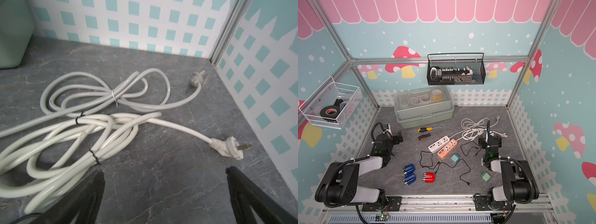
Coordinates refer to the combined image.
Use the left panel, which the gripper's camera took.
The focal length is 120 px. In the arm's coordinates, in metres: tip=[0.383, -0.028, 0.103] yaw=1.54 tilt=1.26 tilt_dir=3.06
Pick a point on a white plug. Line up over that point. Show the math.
White plug: at (232, 148)
Where the gripper would land: (152, 204)
Gap right in the image: about 0.122 m
Gap up in the image: about 0.070 m
Image right, in the arm's axes = (cos(yaw), sin(yaw)) = (cos(1.54), sin(1.54)) = (0.031, 1.000)
Image up, in the arm's axes = (-sin(yaw), cos(yaw)) = (-1.000, 0.031)
Move = gap right * image right + gap up * image up = 0.122 * (0.031, 1.000) + 0.070 * (-1.000, 0.031) = (-0.066, 0.124) m
New position = tip + move = (0.383, -0.028) + (-0.066, 0.124) = (0.317, 0.096) m
Length of the move = sqrt((-0.066)^2 + 0.124^2) = 0.140 m
Lined up already (within 0.02 m)? 0.140 >= 0.02, so no
